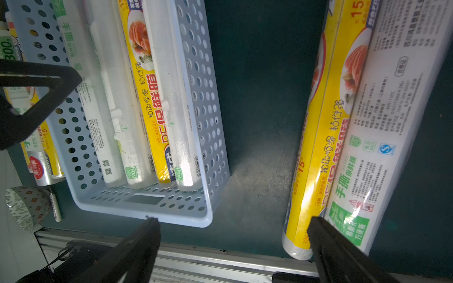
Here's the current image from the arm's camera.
Compared with the jaws, the basket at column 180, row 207 is off to the left.
In the gripper's forward direction, the gap from the tips to the basket measures 8 centimeters.
